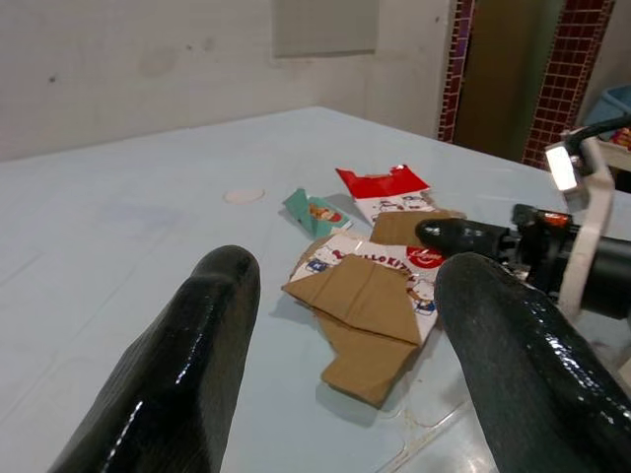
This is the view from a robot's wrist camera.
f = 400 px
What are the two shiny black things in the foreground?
The gripper's fingers
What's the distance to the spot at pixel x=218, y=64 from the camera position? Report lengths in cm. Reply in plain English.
Close to 85.4 cm.
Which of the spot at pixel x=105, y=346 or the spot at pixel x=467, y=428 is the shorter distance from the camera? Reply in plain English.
Should be the spot at pixel x=467, y=428.
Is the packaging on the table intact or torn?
Torn into pieces
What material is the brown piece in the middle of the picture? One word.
Cardboard
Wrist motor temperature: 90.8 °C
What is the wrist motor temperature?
The wrist motor temperature is 90.8 °C.
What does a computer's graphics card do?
It processes and renders images for display on a screen.
